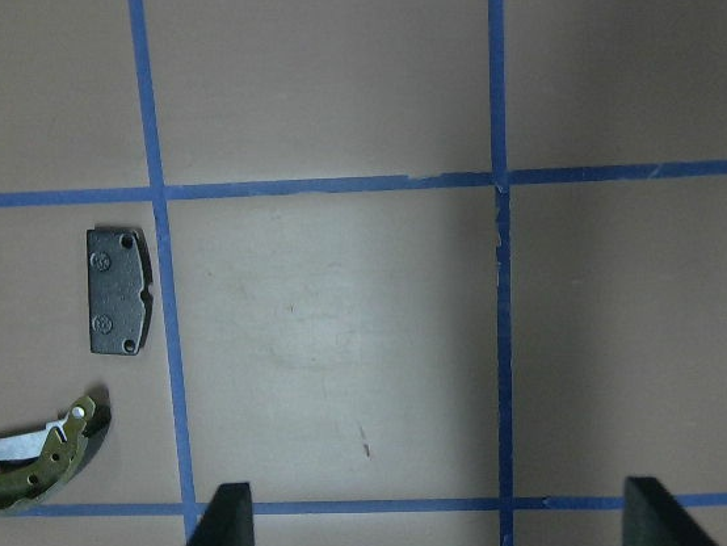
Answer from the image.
Input: What's the camera depth reading for the point at column 545, row 450?
Options: 17.3 in | 24.8 in
Output: 17.3 in
Input: What's the distance from my viewpoint to the point at column 463, row 205?
Options: 23.1 in | 11.7 in | 16.4 in
Output: 16.4 in
Input: Taking the point at column 713, row 92 as the closer one, how much farther is the point at column 155, row 449?
Options: 5.1 in | 8.9 in | 2.9 in
Output: 2.9 in
Input: The point at column 513, row 271 — depth?
Options: 16.6 in | 29.5 in
Output: 16.6 in
Input: The point at column 169, row 339 is how far from the camera?
Options: 10.3 in | 6.0 in | 17.7 in | 3.5 in
Output: 17.7 in
Input: Depth reading at the point at column 156, row 281?
Options: 4.7 in | 2.5 in | 17.5 in | 9.1 in
Output: 17.5 in
